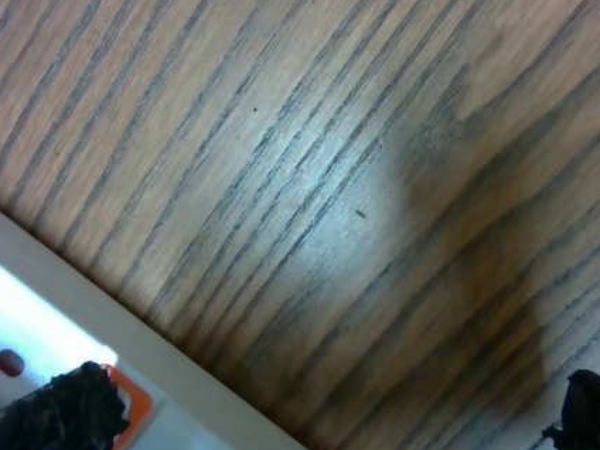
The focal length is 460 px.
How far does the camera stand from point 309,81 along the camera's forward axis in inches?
4.48

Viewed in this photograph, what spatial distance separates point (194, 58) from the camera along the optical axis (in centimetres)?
12.1

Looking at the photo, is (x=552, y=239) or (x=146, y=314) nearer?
(x=552, y=239)

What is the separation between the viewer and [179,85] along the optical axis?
12.2cm

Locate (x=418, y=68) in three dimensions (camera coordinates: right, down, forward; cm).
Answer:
(2.9, -3.8, 10.7)

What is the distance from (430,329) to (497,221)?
0.101ft

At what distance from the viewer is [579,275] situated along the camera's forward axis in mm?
101

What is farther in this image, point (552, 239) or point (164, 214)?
point (164, 214)

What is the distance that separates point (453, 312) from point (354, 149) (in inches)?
1.83

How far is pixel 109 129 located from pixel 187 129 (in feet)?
0.074

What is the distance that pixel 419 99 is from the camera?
0.353 ft

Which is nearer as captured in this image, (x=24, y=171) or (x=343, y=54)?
(x=343, y=54)

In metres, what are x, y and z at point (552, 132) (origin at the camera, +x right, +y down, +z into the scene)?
(0.059, -0.022, 0.101)

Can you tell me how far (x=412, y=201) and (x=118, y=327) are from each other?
8.0cm

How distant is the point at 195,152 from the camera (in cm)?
12.2

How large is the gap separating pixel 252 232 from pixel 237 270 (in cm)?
1.1

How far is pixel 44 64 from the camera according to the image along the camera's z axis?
0.132 m

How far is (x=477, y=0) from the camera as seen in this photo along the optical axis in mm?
103

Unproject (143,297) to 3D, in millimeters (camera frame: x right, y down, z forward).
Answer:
(-42, 20, 128)

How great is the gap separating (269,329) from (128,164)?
0.189 ft

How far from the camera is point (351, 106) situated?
4.40 inches
